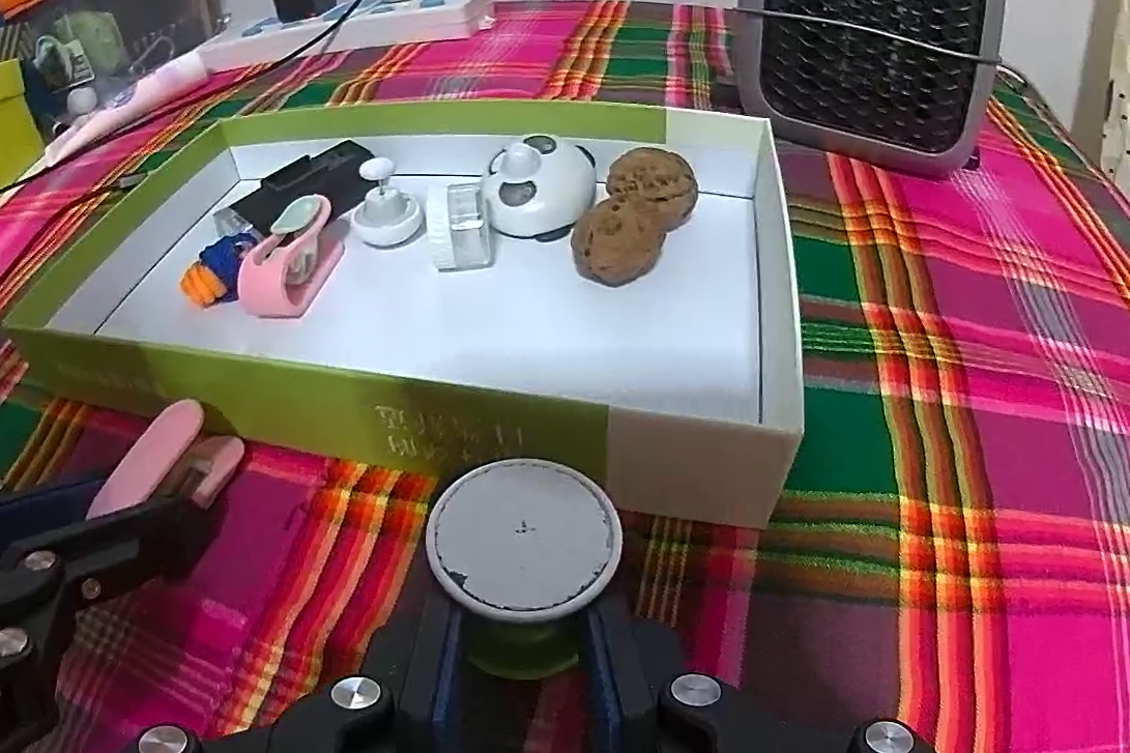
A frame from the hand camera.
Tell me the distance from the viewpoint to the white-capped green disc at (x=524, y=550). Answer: ~10.6 centimeters
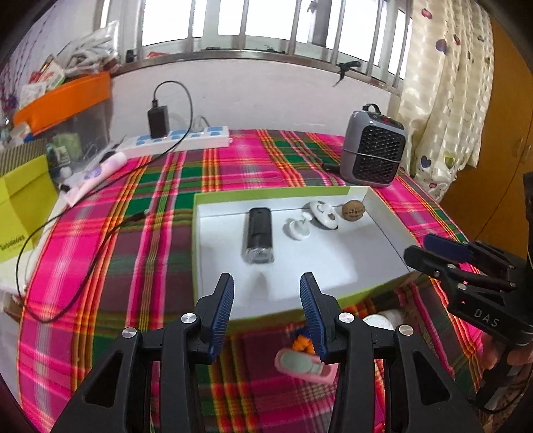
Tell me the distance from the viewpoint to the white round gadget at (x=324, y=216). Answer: ~23.1 centimeters
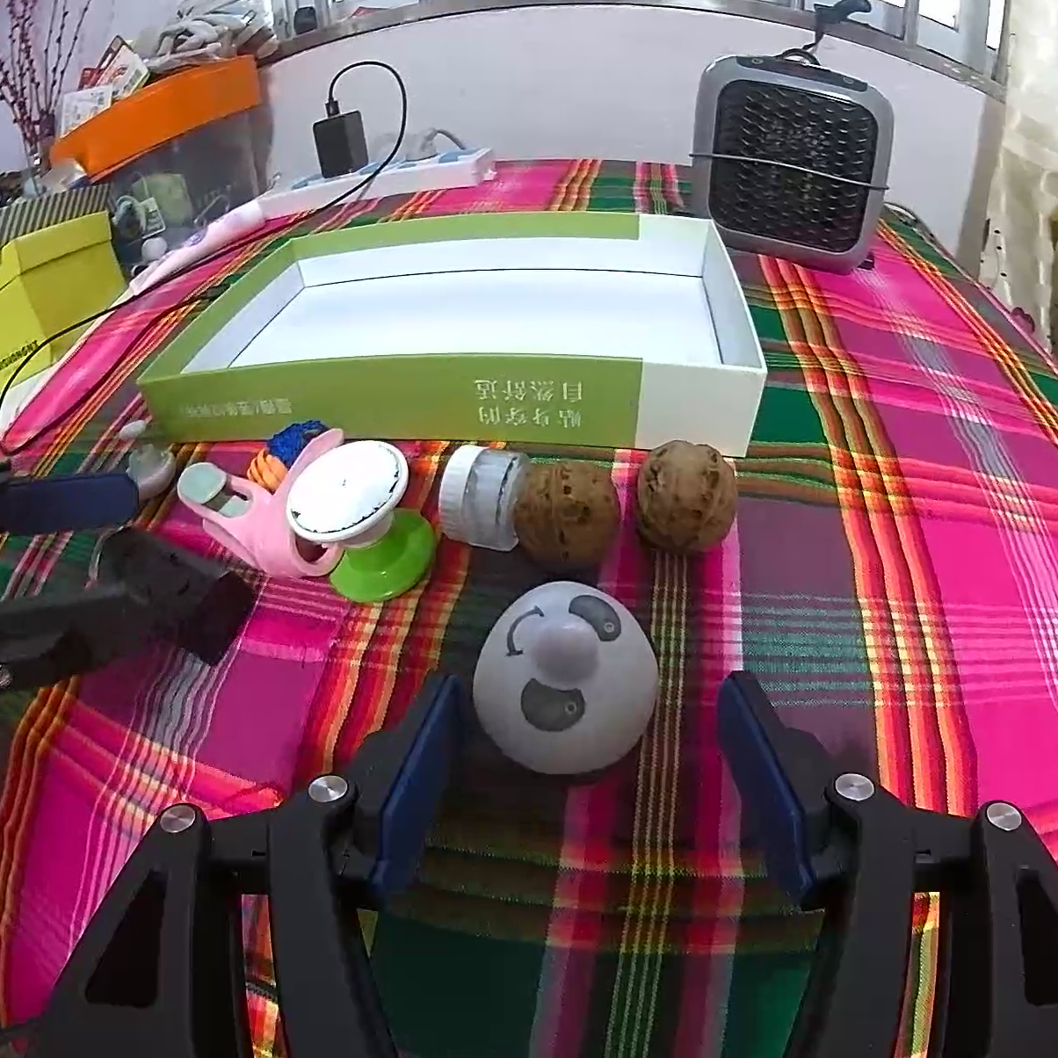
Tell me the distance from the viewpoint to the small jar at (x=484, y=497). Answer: ~13.5 centimeters
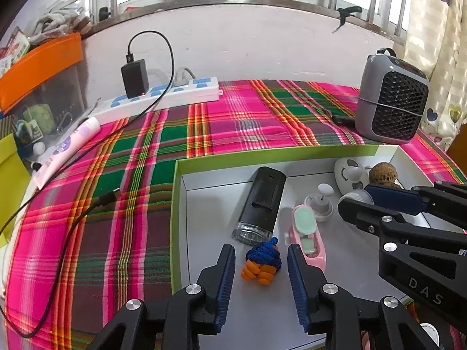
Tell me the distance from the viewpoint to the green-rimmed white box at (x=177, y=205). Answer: ~13.1 centimeters
